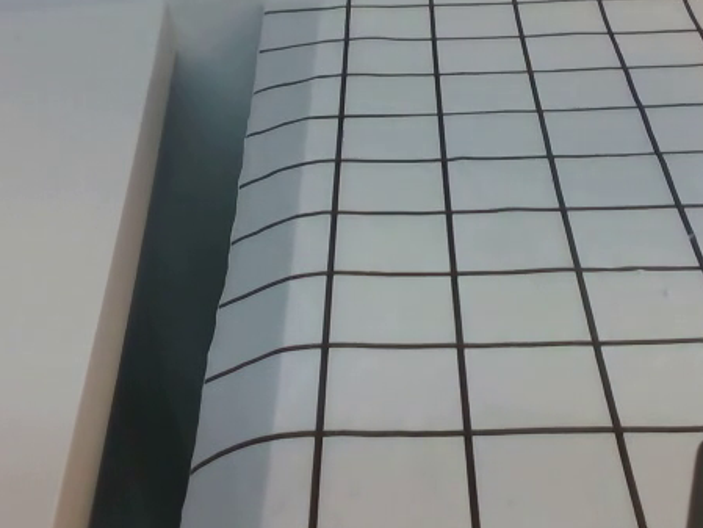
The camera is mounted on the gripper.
Query: What's the depth to the white ledge at [7, 284]? No need to be exact.
Result: around 40cm
Query: What's the 3D distance point [317, 249] to point [86, 478]? No need to be exact.
Result: around 14cm
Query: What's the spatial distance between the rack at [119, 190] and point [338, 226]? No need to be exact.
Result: I can't see the rack here.
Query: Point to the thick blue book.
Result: I don't see a thick blue book.
